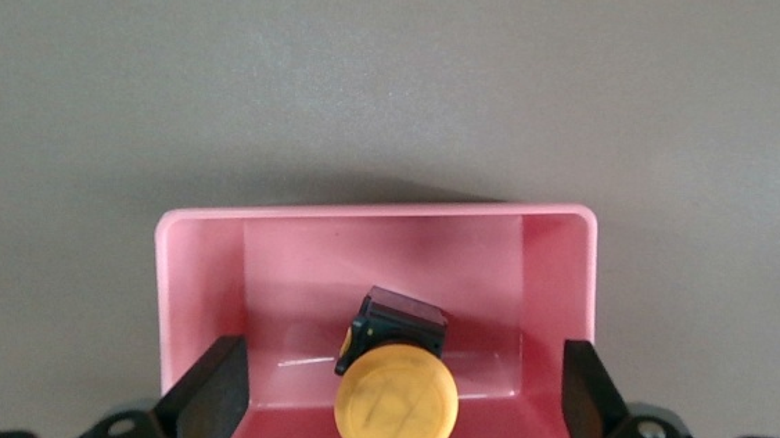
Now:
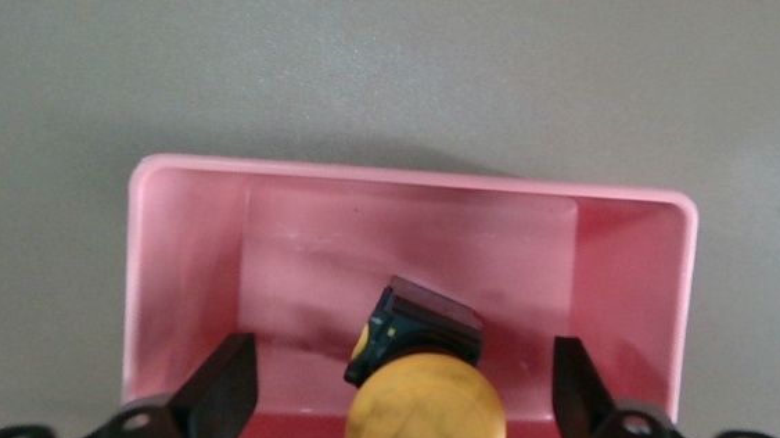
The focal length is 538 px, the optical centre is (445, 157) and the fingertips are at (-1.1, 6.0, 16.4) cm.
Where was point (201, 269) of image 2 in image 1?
[214, 291]
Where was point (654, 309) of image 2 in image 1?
[574, 297]
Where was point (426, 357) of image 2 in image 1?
[393, 347]
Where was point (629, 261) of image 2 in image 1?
[557, 260]
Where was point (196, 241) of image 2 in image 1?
[209, 270]
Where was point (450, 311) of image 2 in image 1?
[420, 311]
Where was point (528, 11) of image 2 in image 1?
[467, 56]
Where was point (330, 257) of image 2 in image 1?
[318, 274]
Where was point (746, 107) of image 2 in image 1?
[657, 120]
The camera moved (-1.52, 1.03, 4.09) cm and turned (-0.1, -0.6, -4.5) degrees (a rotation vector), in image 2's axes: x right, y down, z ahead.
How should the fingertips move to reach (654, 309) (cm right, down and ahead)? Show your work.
In image 1: (574, 297)
Lens distortion: small
Corrected for the turn = (574, 297) rotated by (0.1, 0.6, 4.5) degrees = (569, 306)
Parallax in x = 569 − 654 = -85 px
Pixels from centre = 569 − 445 = 124 px
Depth = (focal length × move right − pixels from centre × move ahead) / parallax = (538 × (-1.52) − 124 × 4.09) / (-85) = (-817.76 − 507.16) / (-85) = -1324.92 / (-85) = 15.6 cm
Right of the camera = (x − centre x) × depth / focal length = (654 − 445) × 15.6 / 538 = 6.1 cm
Down from the camera = (y − centre y) × depth / focal length = (309 − 157) × 15.6 / 538 = 4.4 cm
From the fingertips = (right, down, depth) − fingertips = (6.1, 4.4, 15.6) − (-1.1, 6.0, 16.4) = (7.2, -1.6, -0.8) cm
If I closed now, would that point be between the fingertips? no
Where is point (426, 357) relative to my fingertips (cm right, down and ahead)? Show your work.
In image 1: (393, 347)
Lens distortion: small
Corrected for the turn = (393, 347) rotated by (0.1, 0.6, 4.5) degrees = (384, 341)
Parallax in x = 384 − 426 = -42 px
Pixels from centre = 384 − 445 = -61 px
Depth = (focal length × move right − pixels from centre × move ahead) / parallax = (538 × (-1.52) − (-61) × 4.09) / (-42) = (-817.76 − (-249.49)) / (-42) = -568.27 / (-42) = 13.5 cm
Right of the camera = (x − centre x) × depth / focal length = (426 − 445) × 13.5 / 538 = -0.5 cm
Down from the camera = (y − centre y) × depth / focal length = (357 − 157) × 13.5 / 538 = 5.0 cm
From the fingertips = (right, down, depth) − fingertips = (-0.5, 5.0, 13.5) − (-1.1, 6.0, 16.4) = (0.6, -1.0, -2.9) cm
If I closed now, would that point be between the fingertips? maybe
